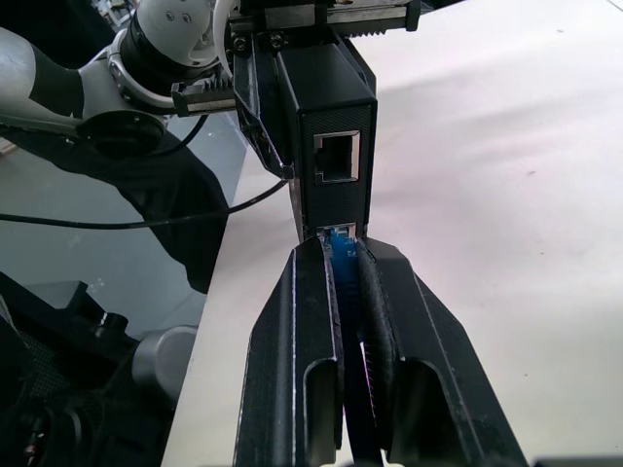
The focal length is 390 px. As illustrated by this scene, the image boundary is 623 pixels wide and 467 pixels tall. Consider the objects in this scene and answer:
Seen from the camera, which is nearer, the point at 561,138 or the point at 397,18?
the point at 397,18

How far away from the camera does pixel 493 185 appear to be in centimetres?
25.5

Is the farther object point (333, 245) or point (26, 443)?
point (26, 443)

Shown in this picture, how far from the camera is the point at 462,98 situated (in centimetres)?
33.4

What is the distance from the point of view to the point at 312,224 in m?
0.106

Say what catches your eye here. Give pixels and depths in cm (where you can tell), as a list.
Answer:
- blue Ethernet cable [341,244]
- small black box [336,146]: 9.8 cm

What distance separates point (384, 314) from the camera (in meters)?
0.065

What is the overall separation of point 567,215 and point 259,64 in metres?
0.198

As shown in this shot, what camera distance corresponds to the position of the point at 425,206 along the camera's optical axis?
265mm

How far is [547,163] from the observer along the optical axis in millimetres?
249

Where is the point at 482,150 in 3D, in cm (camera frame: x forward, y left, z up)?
(28.2, -13.0, 6.1)

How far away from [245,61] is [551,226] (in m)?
0.194

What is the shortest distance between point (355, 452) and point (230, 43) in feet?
0.400

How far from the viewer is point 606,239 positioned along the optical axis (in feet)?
0.654

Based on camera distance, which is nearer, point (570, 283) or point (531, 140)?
point (570, 283)

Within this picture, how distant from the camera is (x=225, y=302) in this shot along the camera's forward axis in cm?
28.3

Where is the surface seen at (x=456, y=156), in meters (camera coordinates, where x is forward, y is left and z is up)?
(0.287, -0.112, 0.058)

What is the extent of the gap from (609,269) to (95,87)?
33.8cm
